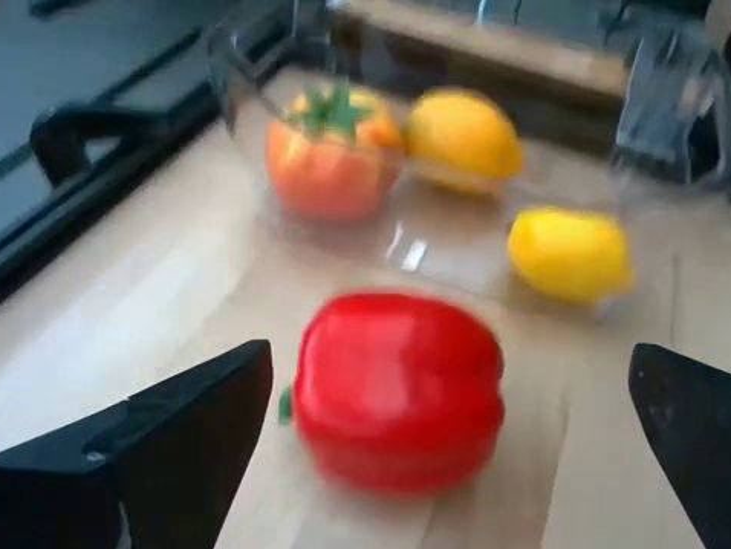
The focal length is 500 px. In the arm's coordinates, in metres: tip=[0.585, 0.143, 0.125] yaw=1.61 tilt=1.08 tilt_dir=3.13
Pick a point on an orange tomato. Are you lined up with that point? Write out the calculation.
Orange tomato: at (329, 153)
Going straight down, the gripper lands at: (403, 529)
Offset right in the image ~ -0.045 m
Offset up in the image ~ 0.164 m
Image right, in the arm's axes = (cos(yaw), sin(yaw)) = (cos(1.61), sin(1.61)) = (-0.039, 0.999)
Image up, in the arm's axes = (-sin(yaw), cos(yaw)) = (-0.999, -0.039)
Move = offset right * image right + offset up * image up = -0.045 * (-0.039, 0.999) + 0.164 * (-0.999, -0.039) = (-0.162, -0.051) m
New position = tip + move = (0.585, 0.143) + (-0.162, -0.051) = (0.423, 0.092) m
Distance to move = sqrt((-0.162)**2 + (-0.051)**2) = 0.170 m
Lined up (within 0.02 m)? 0.170 >= 0.02, so no
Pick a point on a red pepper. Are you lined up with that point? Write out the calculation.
Red pepper: at (398, 389)
Going straight down, the gripper lands at: (403, 529)
Offset right in the image ~ -0.007 m
Offset up in the image ~ 0.026 m
Image right, in the arm's axes = (cos(yaw), sin(yaw)) = (cos(1.61), sin(1.61)) = (-0.039, 0.999)
Image up, in the arm's axes = (-sin(yaw), cos(yaw)) = (-0.999, -0.039)
Move = offset right * image right + offset up * image up = -0.007 * (-0.039, 0.999) + 0.026 * (-0.999, -0.039) = (-0.026, -0.008) m
New position = tip + move = (0.585, 0.143) + (-0.026, -0.008) = (0.559, 0.135) m
Distance to move = sqrt((-0.026)**2 + (-0.008)**2) = 0.027 m
Lined up (within 0.02 m)? 0.027 >= 0.02, so no
